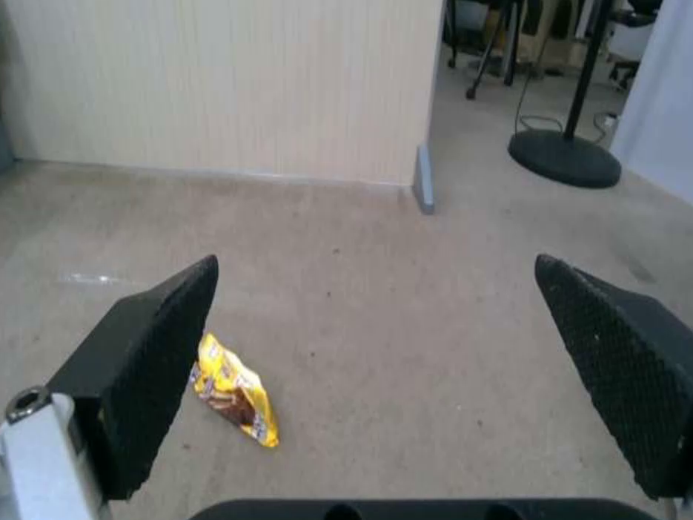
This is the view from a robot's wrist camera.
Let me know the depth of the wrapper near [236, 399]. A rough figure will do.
Roughly 0.57 m from the viewpoint.

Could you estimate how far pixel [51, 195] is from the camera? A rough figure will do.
About 1.00 m.

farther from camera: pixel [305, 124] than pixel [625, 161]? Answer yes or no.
no

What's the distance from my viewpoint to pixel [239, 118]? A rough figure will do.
Pixel [239, 118] sits about 1.11 m away.

